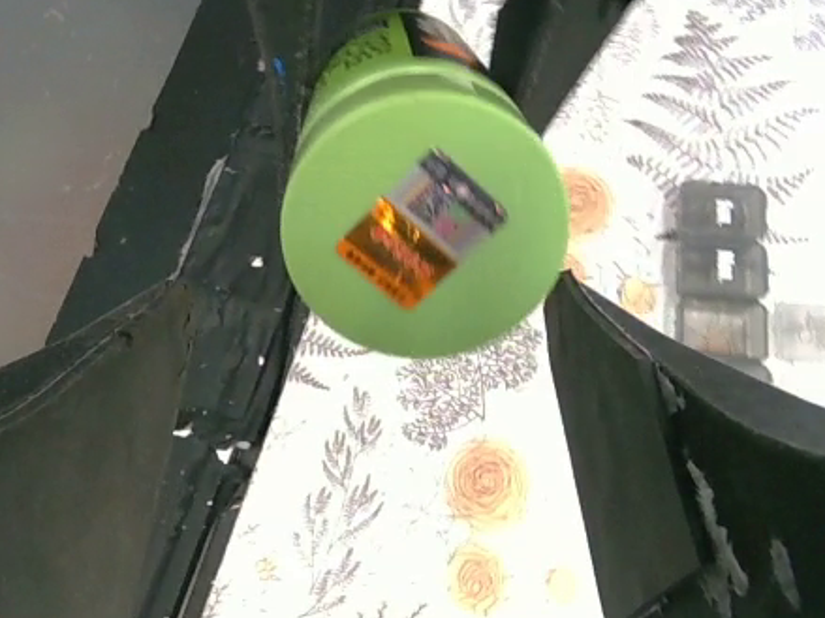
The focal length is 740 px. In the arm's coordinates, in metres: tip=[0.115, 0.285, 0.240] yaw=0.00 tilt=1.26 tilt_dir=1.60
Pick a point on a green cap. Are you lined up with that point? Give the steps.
Green cap: pixel (423, 213)
Where the gripper would land, going straight down: (369, 296)
Error right in the picture: about 0.012 m
Error up in the picture: about 0.006 m
Picture right, in the arm's axes = (cos(yaw), sin(yaw)) = (cos(0.00), sin(0.00)) = (1.000, 0.000)
Picture up, in the arm's axes = (-sin(yaw), cos(yaw)) = (0.000, 1.000)
Move = error right * picture right + error up * picture up = 0.012 * (1.000, 0.000) + 0.006 * (0.000, 1.000) = (0.012, 0.006) m
Target = tip + move = (0.115, 0.285) + (0.012, 0.006) = (0.127, 0.291) m
Distance to move = sqrt(0.012^2 + 0.006^2) = 0.013 m
Lined up (within 0.02 m)? 0.013 < 0.02, so yes
